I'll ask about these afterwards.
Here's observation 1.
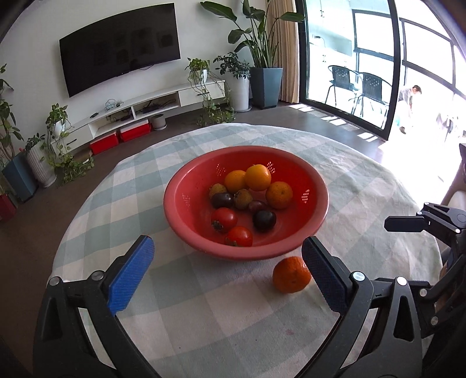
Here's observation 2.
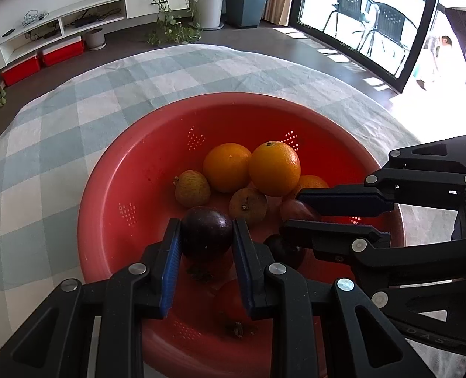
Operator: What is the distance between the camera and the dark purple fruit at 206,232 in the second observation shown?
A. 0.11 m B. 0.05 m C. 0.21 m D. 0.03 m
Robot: A
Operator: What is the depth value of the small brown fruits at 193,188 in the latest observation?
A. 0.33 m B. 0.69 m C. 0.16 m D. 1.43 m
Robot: C
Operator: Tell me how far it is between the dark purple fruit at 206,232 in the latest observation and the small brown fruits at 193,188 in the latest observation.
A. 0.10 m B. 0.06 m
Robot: B
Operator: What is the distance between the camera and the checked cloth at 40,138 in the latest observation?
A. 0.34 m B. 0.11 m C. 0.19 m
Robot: C
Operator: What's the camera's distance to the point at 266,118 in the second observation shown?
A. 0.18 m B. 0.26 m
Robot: A
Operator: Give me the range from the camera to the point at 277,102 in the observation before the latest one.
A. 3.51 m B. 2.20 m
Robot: B
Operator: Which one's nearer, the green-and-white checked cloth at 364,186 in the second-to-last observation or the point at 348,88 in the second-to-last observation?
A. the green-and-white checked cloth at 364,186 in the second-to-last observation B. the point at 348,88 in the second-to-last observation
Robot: A
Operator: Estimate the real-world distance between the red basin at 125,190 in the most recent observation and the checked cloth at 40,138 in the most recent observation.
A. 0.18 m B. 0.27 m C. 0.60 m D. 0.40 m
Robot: A
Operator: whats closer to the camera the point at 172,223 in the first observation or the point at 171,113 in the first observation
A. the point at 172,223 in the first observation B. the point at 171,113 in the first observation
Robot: A
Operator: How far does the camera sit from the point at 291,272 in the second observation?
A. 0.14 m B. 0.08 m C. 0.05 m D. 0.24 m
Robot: B
